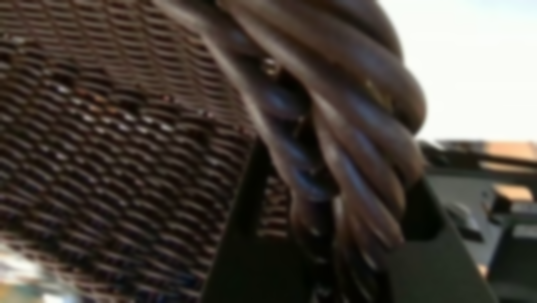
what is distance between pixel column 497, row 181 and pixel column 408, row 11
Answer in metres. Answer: 0.161 metres
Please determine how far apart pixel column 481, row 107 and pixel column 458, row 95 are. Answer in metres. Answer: 0.022 metres
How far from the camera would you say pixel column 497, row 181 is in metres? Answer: 0.368 metres
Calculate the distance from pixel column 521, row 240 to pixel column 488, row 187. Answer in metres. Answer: 0.048 metres
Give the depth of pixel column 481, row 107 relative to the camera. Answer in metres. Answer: 0.392 metres
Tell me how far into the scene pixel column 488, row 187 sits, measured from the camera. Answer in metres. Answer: 0.374 metres
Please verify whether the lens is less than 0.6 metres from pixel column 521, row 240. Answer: yes
